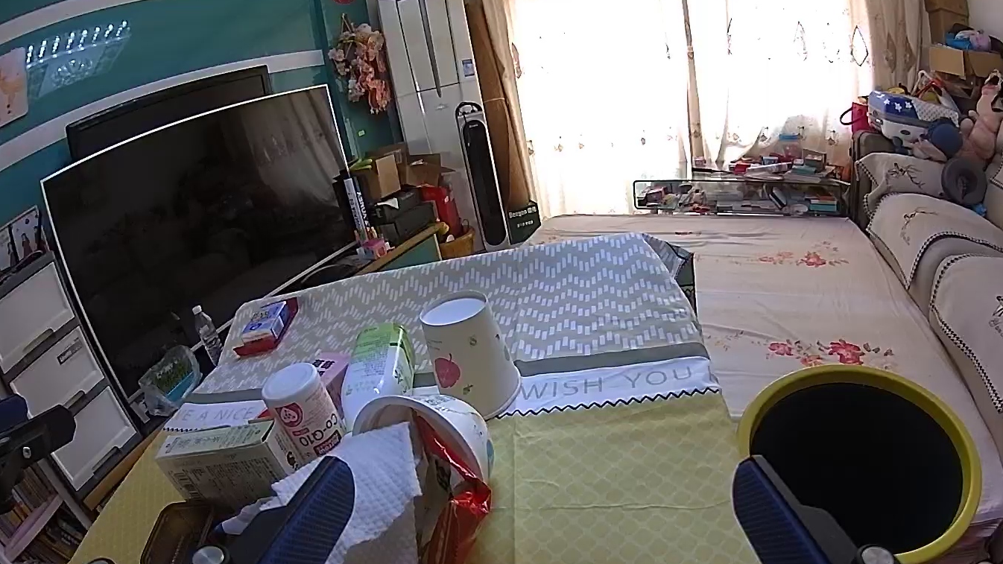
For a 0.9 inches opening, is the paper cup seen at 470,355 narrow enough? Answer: no
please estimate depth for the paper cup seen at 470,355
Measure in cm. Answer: 33.0 centimeters
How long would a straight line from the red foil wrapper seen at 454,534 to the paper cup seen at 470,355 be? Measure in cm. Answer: 15.3 centimeters
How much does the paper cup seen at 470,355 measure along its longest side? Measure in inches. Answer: 3.8 inches
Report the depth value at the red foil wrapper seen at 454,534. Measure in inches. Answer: 7.8 inches
